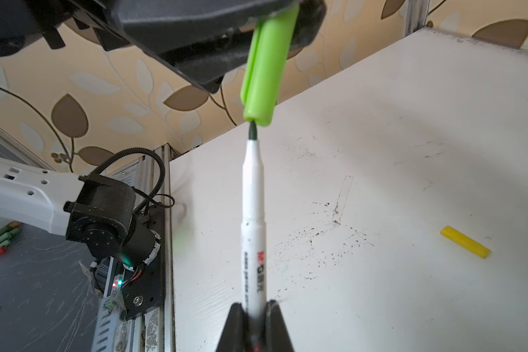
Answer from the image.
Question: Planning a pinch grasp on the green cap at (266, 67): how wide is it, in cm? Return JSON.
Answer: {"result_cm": 1.5}

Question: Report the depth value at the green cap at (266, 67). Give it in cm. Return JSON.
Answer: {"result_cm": 8.1}

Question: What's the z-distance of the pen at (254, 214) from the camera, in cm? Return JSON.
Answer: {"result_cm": 8.3}

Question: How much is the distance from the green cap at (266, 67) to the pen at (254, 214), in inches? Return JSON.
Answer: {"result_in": 2.0}

